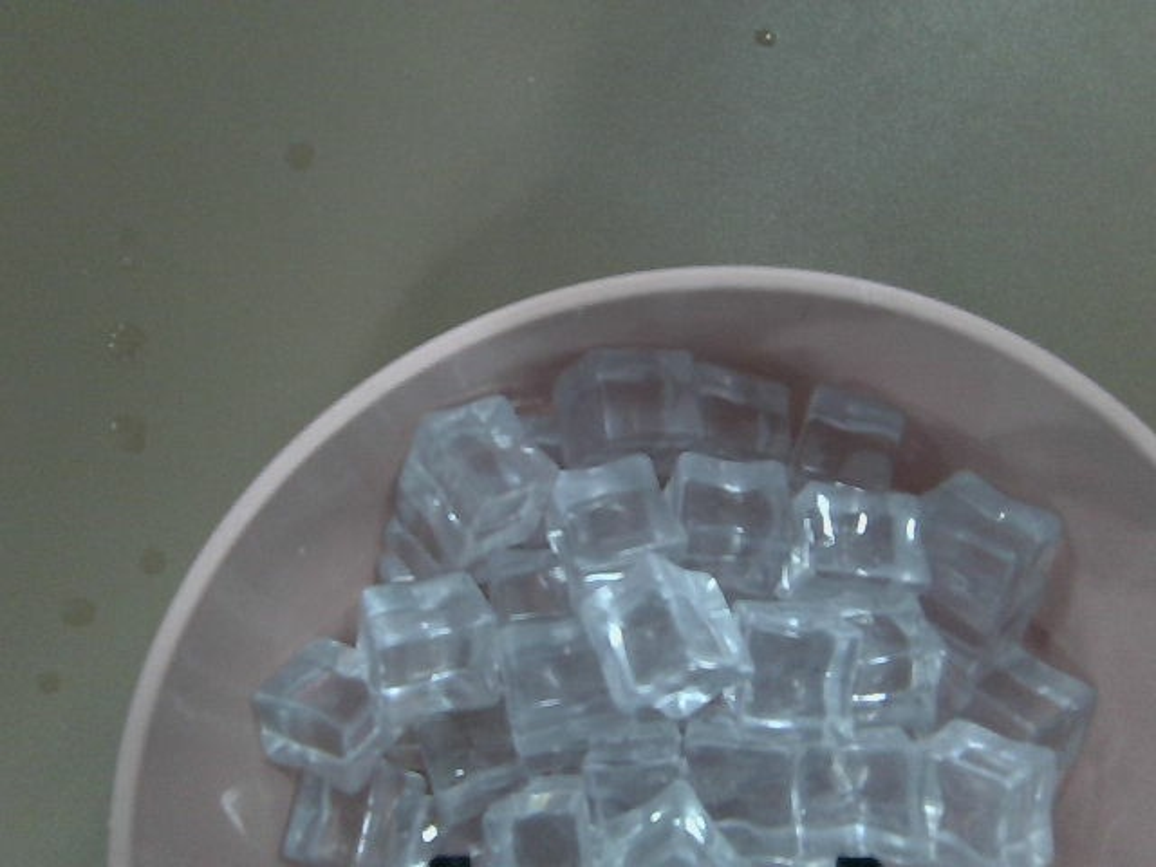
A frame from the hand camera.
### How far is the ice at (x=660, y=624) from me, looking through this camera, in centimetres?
16.3 centimetres.

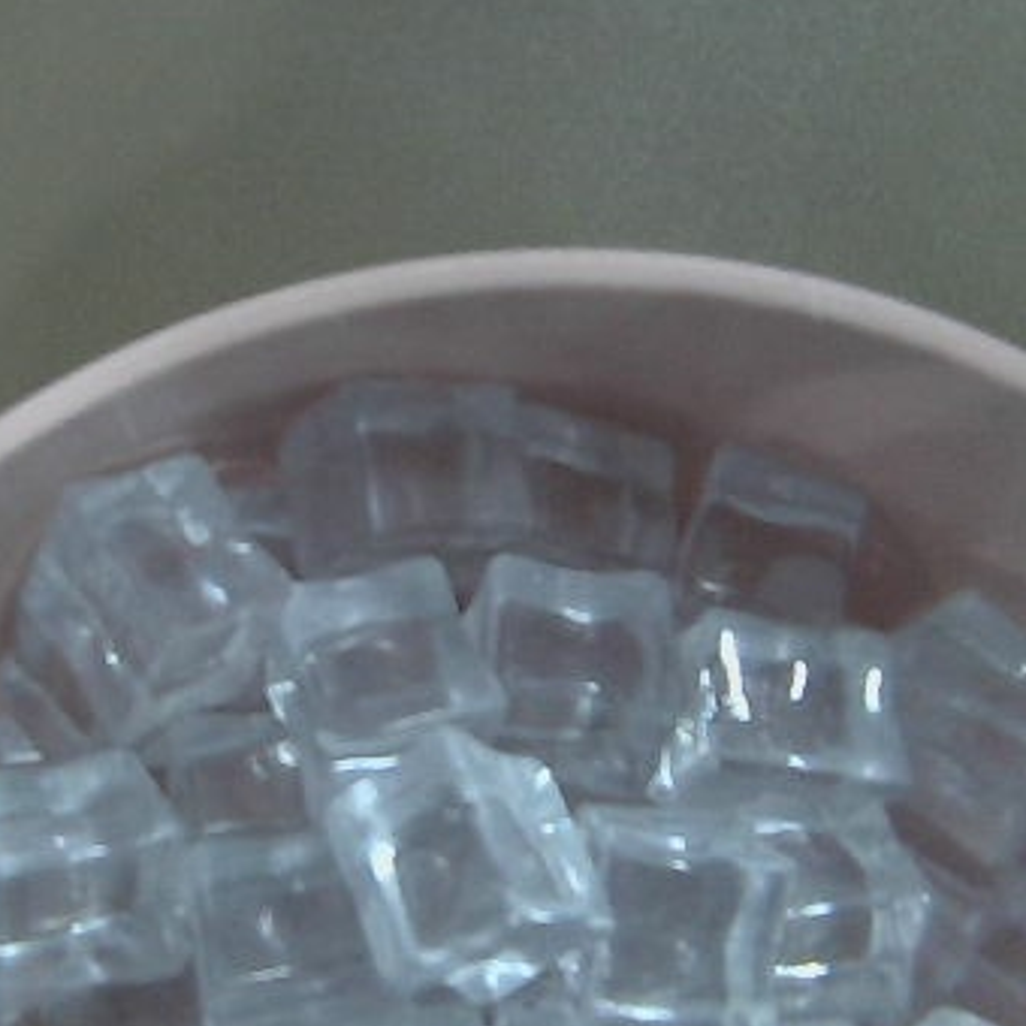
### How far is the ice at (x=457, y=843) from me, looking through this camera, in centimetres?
16.3 centimetres.

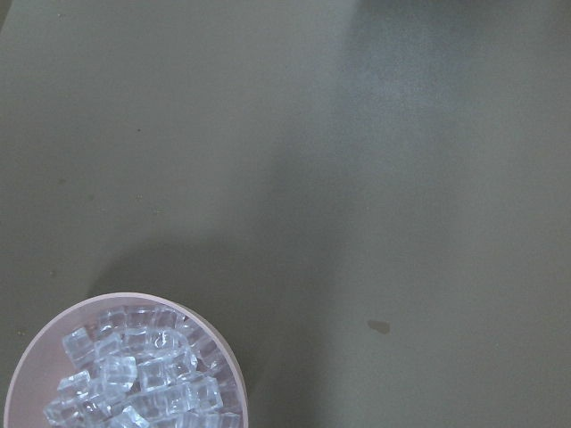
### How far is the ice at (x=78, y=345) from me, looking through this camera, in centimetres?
36.3 centimetres.

